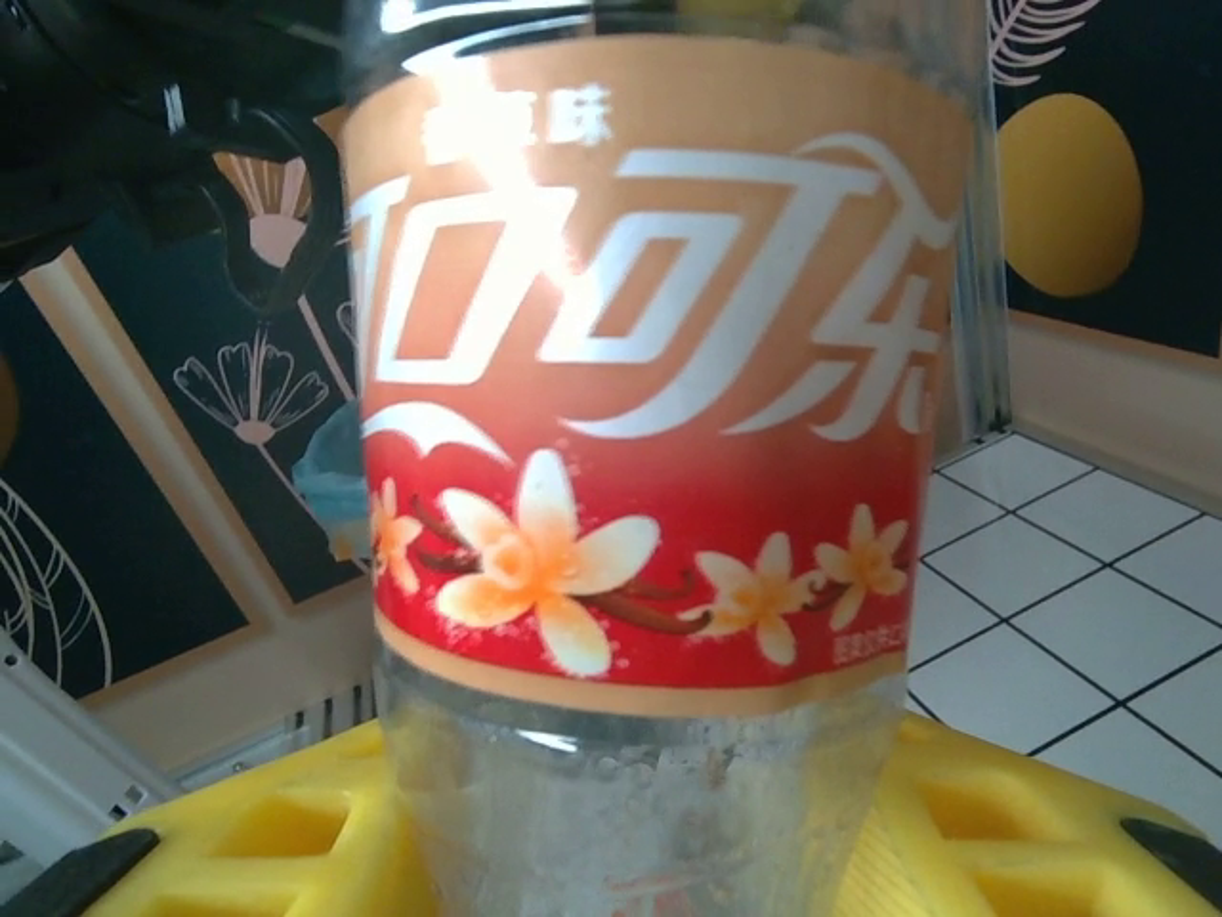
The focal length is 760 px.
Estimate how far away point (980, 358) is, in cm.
81.1
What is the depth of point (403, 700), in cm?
6.9
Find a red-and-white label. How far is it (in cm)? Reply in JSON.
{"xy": [652, 262], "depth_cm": 5.7}
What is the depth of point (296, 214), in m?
0.583
